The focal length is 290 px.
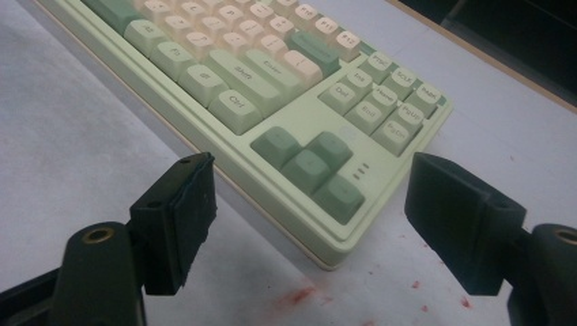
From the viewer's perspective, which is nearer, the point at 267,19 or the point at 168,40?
the point at 168,40

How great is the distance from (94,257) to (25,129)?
11.9cm

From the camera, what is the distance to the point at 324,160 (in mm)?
142

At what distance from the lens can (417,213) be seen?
90 millimetres

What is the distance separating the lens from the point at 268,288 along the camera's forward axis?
0.124 m

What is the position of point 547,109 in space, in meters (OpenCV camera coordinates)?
(0.290, -0.060, 0.320)

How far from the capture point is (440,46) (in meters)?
0.342

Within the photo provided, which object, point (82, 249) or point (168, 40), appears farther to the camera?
point (168, 40)

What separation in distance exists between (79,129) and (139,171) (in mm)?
39

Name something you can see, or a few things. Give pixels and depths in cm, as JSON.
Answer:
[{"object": "arrow keys", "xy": [309, 166], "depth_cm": 13.3}]

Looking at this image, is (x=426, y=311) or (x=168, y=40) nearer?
(x=426, y=311)

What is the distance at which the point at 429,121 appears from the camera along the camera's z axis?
18.3cm

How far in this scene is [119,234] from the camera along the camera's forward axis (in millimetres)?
65

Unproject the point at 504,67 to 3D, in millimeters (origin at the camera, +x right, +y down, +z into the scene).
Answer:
(287, -126, 380)

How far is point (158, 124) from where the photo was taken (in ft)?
0.523

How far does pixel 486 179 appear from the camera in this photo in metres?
0.213

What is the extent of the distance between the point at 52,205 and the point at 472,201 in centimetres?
14.9

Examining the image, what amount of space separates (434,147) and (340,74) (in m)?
0.094
